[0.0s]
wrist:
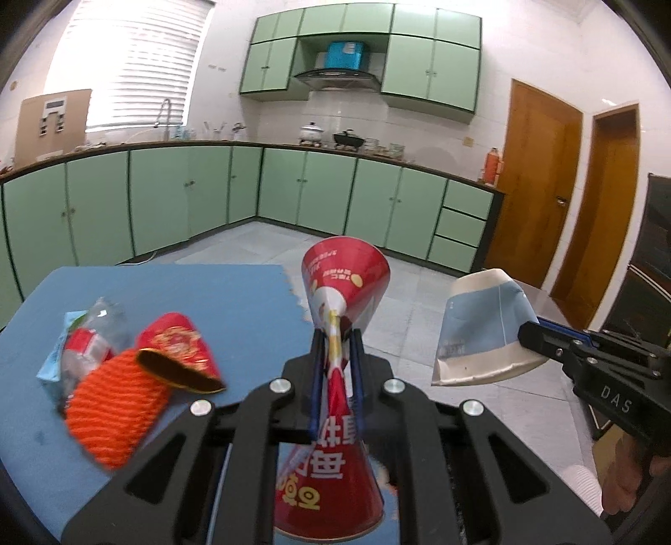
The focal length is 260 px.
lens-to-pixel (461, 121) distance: 6 feet
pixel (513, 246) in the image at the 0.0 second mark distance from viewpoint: 7 feet
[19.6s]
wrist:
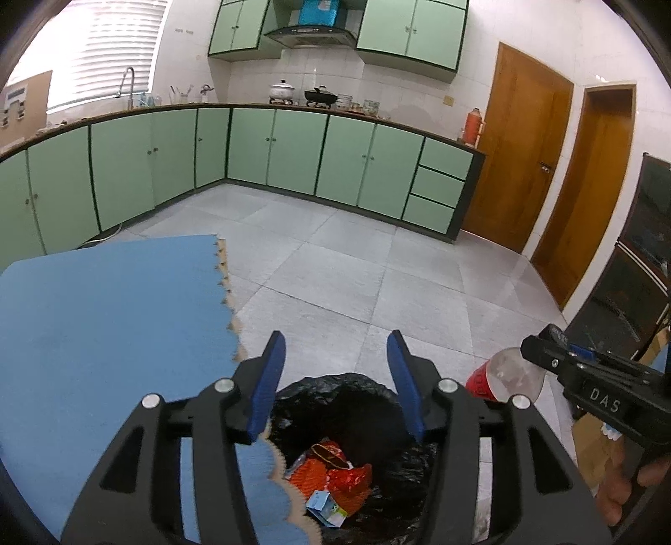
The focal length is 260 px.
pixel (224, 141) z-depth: 6 feet
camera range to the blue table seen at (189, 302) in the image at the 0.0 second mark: 1 foot
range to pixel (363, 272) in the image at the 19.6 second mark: 4 feet
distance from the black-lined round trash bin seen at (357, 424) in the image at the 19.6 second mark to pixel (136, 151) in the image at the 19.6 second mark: 6 feet
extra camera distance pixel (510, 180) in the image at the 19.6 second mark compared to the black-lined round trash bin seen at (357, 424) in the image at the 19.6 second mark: 5 feet
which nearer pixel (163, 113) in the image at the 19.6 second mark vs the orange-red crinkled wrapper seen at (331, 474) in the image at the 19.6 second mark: The orange-red crinkled wrapper seen at (331, 474) in the image at the 19.6 second mark
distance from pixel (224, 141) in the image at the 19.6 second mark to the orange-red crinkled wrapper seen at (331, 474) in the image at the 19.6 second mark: 8 feet
